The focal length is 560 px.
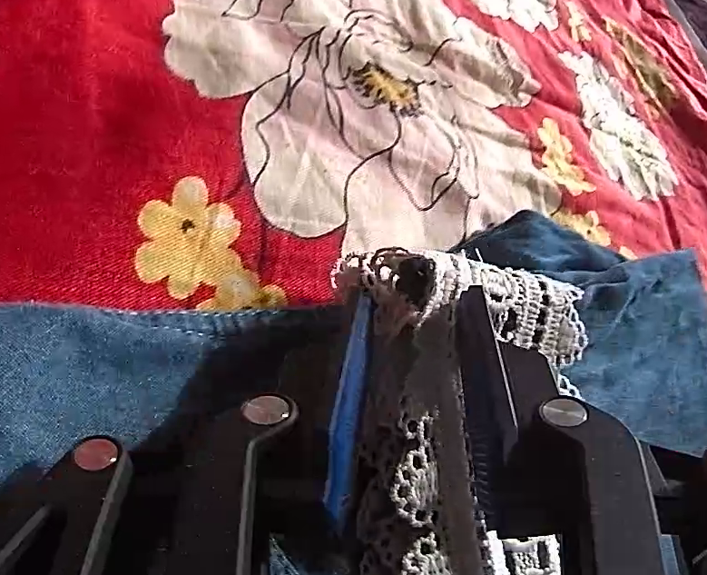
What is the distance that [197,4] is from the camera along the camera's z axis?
0.149 m

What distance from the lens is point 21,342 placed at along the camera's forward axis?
0.083 meters

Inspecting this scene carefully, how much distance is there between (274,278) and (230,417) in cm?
5.7

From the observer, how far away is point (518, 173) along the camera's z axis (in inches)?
8.22

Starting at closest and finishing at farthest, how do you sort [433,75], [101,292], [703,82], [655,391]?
[101,292]
[655,391]
[433,75]
[703,82]

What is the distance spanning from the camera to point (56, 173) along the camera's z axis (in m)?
0.111

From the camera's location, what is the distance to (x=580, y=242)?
18.8 cm

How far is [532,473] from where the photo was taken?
0.262ft

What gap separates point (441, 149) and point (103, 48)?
11.4 centimetres

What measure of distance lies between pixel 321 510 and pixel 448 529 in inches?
1.69

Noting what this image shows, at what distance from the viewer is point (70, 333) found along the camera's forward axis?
9.2 cm

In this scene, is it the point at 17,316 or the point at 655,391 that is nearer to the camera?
the point at 17,316

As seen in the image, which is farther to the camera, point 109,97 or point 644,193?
point 644,193

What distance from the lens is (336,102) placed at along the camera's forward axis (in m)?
0.166

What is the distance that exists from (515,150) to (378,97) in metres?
0.070

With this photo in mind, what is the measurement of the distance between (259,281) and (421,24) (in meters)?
0.139

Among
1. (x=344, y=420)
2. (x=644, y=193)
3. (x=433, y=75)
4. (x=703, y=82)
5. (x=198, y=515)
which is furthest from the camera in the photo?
(x=703, y=82)

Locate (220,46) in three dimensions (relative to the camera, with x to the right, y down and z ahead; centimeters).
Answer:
(-4.0, -6.7, 14.8)

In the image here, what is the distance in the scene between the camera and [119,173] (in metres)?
0.119

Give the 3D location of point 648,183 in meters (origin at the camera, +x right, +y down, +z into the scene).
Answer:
(0.172, -0.055, 0.291)

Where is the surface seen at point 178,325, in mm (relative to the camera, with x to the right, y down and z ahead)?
(-36, 9, 113)

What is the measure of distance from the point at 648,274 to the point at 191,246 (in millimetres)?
157

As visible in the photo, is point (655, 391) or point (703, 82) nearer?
point (655, 391)
